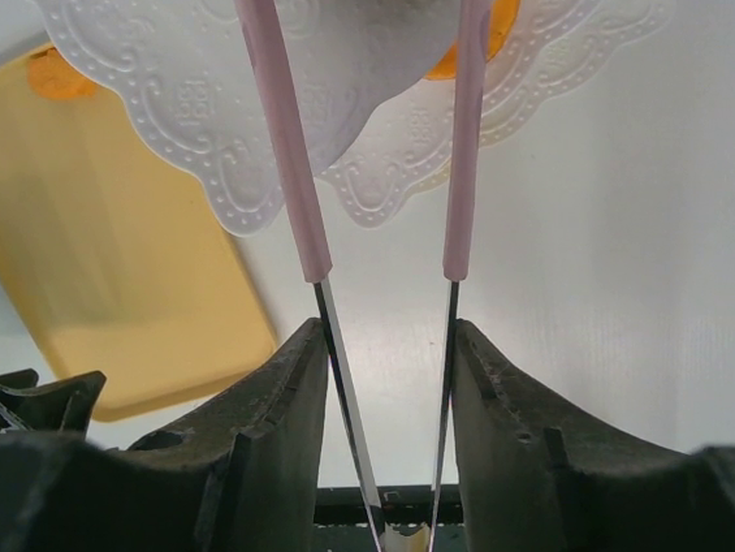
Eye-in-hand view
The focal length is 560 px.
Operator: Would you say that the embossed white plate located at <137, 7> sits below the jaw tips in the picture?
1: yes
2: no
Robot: 2: no
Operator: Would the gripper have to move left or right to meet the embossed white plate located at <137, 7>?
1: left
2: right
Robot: 1: left
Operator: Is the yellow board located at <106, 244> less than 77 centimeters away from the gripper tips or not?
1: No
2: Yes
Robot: 2: Yes
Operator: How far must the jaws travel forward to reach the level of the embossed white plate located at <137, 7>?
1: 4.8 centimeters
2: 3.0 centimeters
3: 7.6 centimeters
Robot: 3: 7.6 centimeters
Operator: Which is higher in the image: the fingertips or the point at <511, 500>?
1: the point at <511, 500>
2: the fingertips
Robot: 2: the fingertips
